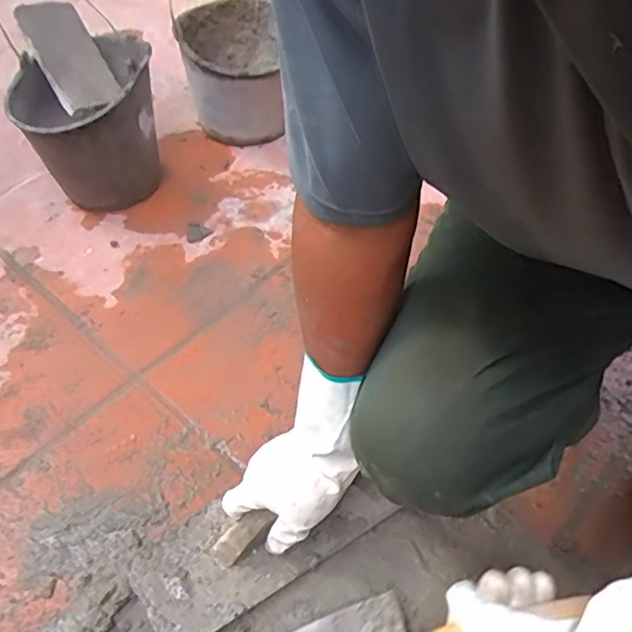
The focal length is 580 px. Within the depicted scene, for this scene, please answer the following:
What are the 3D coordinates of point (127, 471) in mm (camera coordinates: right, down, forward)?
(-224, 185, 668)

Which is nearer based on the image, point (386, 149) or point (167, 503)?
point (386, 149)

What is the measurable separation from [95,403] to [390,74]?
596 mm

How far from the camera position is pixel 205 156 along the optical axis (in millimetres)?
1088

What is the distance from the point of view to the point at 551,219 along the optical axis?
323mm

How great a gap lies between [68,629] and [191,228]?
2.008 ft

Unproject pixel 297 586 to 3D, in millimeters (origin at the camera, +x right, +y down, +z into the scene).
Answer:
(-19, 271, 569)

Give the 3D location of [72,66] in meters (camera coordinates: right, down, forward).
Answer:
(-0.385, -0.395, 0.901)

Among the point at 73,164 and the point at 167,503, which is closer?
the point at 167,503

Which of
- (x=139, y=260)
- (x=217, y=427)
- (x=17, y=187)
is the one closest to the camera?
(x=217, y=427)

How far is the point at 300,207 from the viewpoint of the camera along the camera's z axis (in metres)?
0.41

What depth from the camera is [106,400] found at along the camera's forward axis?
733 mm

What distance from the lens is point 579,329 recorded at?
435 mm

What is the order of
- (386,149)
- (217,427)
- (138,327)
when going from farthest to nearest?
(138,327) → (217,427) → (386,149)

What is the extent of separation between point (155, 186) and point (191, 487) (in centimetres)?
58.0

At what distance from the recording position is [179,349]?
0.79m

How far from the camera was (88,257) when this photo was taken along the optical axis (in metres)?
0.91

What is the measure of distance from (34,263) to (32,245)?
0.05 m

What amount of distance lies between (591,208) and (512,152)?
0.164 feet

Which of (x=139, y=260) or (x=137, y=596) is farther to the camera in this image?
(x=139, y=260)

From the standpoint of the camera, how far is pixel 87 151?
82.0cm

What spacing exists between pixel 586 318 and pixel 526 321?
0.168ft

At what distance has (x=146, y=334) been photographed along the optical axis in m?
0.81
